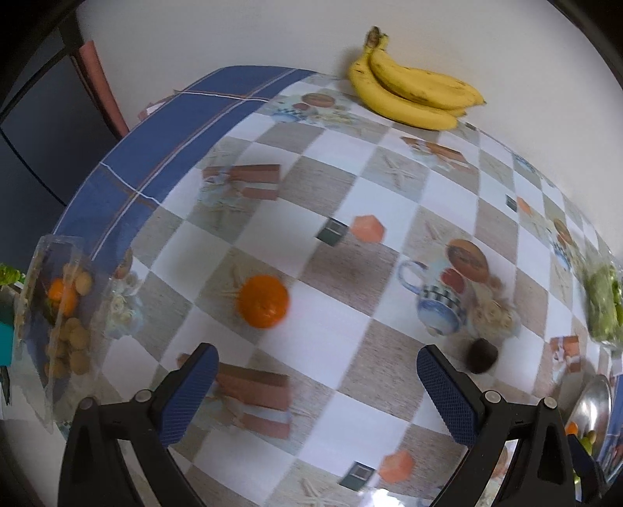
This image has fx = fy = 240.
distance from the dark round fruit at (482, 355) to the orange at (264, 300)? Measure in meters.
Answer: Roughly 0.169 meters
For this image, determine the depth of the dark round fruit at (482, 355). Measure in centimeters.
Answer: Roughly 14.5 centimeters
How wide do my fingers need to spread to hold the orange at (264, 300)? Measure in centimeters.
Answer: Roughly 3.7 centimeters
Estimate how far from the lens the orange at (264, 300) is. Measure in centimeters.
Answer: Roughly 15.3 centimeters
